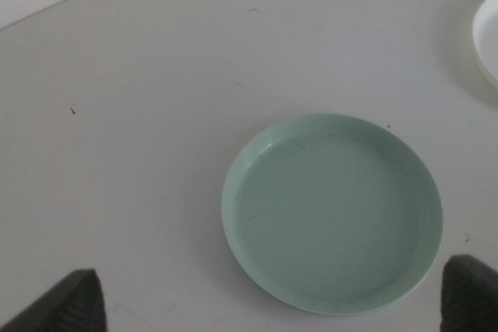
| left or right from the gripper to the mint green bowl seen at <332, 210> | right |
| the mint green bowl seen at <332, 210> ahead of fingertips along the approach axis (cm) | 35.8 |
